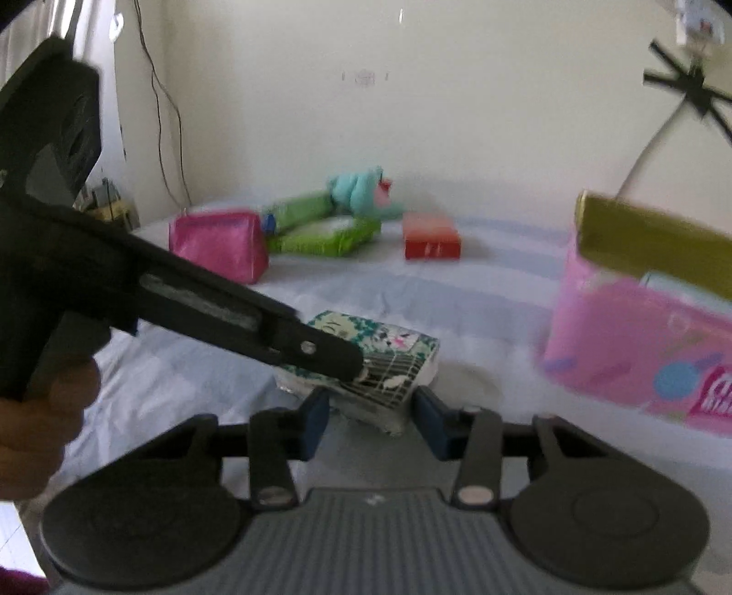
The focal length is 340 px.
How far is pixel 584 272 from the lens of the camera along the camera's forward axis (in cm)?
14.6

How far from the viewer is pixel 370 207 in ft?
1.442

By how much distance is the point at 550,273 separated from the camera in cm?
29.7

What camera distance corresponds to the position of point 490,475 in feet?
0.207

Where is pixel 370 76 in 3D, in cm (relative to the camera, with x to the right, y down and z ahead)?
(-0.4, -37.4, 43.4)

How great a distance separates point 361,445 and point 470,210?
427 millimetres

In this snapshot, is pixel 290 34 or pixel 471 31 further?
pixel 290 34

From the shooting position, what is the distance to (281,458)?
0.233ft

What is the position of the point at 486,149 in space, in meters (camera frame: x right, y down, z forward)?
(0.161, -0.239, 0.425)

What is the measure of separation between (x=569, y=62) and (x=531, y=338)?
15.44 inches

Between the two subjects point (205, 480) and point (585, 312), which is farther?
point (585, 312)

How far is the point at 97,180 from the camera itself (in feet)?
2.298

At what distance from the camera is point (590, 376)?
0.163m

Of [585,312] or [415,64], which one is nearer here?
[585,312]

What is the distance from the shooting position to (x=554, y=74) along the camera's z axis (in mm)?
320

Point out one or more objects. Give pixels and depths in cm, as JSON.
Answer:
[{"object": "cream wall", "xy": [366, 115], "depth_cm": 47.4}, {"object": "teal soft toy", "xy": [362, 188], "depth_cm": 42.2}, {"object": "red box", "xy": [430, 238], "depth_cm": 31.9}, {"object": "magenta pouch", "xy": [220, 243], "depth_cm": 29.0}]

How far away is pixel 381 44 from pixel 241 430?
54.5 cm

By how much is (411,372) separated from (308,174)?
1.779 ft
